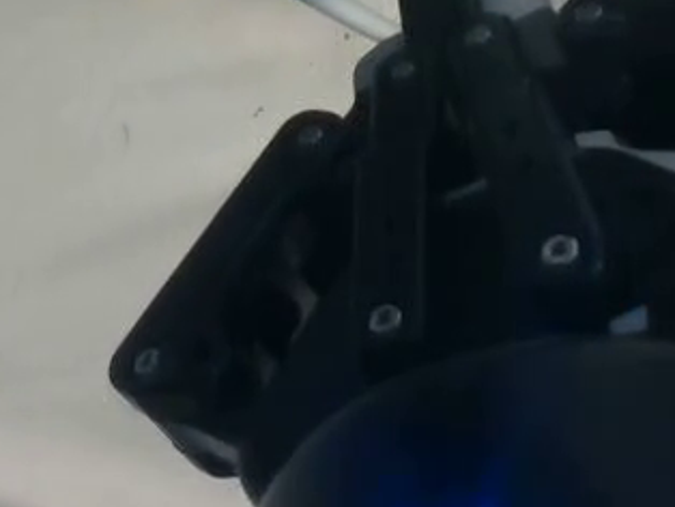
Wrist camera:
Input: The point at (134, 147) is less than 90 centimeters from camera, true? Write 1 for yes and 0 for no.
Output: 1
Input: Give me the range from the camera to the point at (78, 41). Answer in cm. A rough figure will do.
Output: 60 centimeters
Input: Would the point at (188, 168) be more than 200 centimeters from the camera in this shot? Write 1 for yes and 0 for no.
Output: 0
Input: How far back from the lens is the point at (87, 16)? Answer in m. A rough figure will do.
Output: 0.60 meters
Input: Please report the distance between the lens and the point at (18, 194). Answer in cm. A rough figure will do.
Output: 62 centimeters
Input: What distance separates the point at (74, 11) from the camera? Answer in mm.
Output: 592 millimeters
